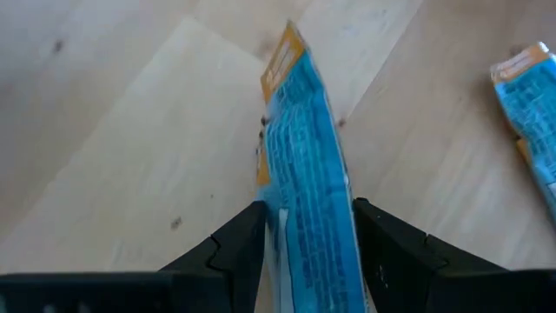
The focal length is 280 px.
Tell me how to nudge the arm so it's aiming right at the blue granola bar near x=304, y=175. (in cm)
Left by 0 cm, up by 2 cm.
